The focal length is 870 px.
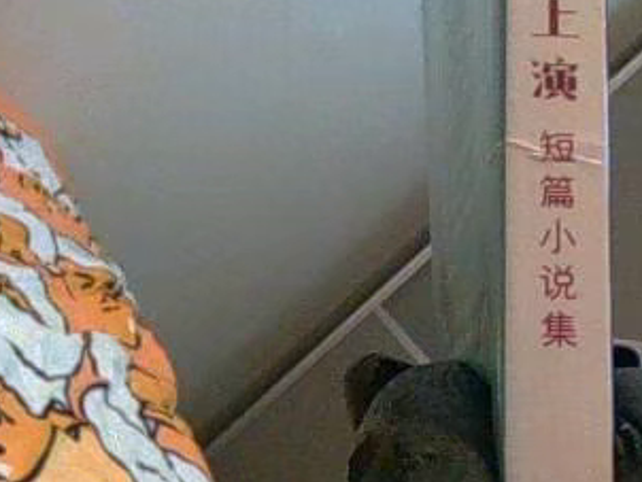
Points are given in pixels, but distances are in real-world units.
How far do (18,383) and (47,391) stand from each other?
0.035 metres

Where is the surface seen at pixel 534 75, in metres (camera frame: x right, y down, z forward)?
(0.018, -0.014, 0.072)

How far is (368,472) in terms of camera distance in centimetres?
7.0

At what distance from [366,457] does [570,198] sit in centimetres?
2.8

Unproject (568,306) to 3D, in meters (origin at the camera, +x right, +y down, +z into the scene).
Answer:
(0.020, 0.005, 0.069)

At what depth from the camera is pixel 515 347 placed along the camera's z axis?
68 mm

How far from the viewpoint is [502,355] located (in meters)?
0.069

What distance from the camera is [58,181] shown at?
130.7 centimetres

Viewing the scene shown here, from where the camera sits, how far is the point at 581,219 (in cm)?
7.0

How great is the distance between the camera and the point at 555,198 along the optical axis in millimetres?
70

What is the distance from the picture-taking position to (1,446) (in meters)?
0.589

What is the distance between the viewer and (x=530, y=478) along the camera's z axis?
0.064 m

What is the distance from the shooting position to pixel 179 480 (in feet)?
2.560

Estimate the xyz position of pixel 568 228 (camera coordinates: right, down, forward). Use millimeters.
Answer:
(20, -1, 70)

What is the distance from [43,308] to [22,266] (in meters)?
0.074
